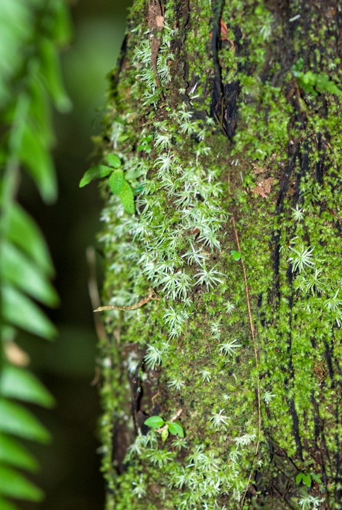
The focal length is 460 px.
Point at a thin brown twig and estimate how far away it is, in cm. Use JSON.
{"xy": [256, 360], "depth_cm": 21.7}
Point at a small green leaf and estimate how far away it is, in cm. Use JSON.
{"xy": [39, 162], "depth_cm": 17.3}
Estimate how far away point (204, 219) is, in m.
0.216
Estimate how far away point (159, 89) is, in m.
0.223
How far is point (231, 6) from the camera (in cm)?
20.3
